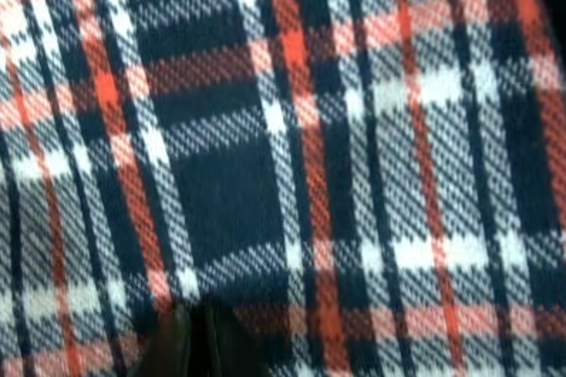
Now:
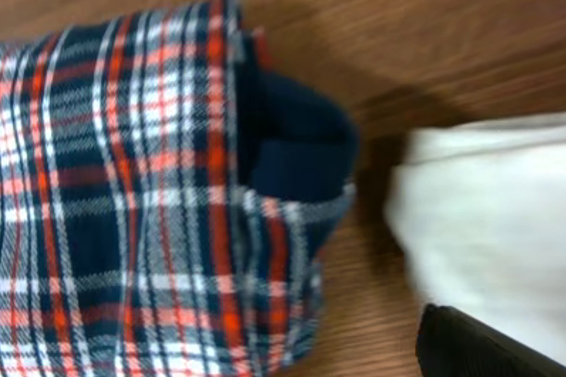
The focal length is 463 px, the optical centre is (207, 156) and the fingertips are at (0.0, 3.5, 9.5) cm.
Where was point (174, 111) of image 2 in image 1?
out of view
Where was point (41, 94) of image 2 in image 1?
out of view
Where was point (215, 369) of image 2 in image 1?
out of view
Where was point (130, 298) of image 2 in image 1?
[331, 291]
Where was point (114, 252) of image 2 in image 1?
[269, 210]
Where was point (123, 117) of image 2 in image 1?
out of view
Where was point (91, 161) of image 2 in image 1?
[221, 39]
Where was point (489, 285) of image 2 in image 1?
out of view
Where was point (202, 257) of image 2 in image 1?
[518, 198]
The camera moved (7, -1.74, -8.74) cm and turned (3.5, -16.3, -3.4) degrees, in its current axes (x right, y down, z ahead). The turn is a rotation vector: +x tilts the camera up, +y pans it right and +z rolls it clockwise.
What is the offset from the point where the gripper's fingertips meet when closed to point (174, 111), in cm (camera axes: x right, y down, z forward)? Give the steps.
In image 1: out of view, so can't triangulate
Depth ≈ 15.5 cm
Right of the camera = (x − centre x) × depth / focal length = (174 − 207) × 15.5 / 463 = -1.1 cm
Down from the camera = (y − centre y) × depth / focal length = (111 − 156) × 15.5 / 463 = -1.5 cm
From the fingertips = (right, down, depth) − fingertips = (-1.1, -1.5, 15.5) − (0.0, 3.5, 9.5) = (-1.1, -5.0, 6.0) cm
Between the fingers? no
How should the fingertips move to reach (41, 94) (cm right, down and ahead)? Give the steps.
In image 1: out of view, so can't triangulate
Depth ≈ 18.2 cm
Right of the camera = (x − centre x) × depth / focal length = (41 − 207) × 18.2 / 463 = -6.5 cm
Down from the camera = (y − centre y) × depth / focal length = (94 − 156) × 18.2 / 463 = -2.4 cm
From the fingertips = (right, down, depth) − fingertips = (-6.5, -2.4, 18.2) − (0.0, 3.5, 9.5) = (-6.5, -5.9, 8.7) cm
Between the fingers? no
